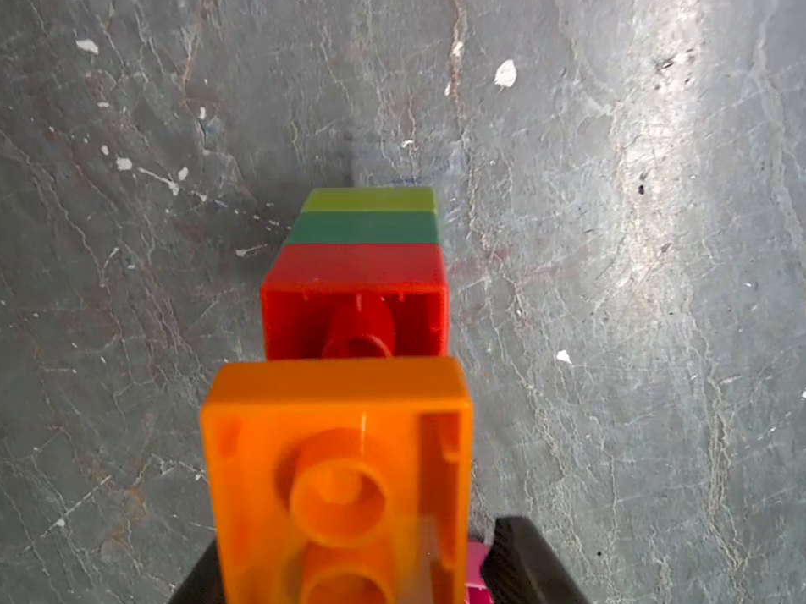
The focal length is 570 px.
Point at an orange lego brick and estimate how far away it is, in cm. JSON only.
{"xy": [339, 442], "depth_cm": 6.5}
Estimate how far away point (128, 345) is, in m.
0.214
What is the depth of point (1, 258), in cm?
20.6
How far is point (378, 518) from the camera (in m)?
0.066
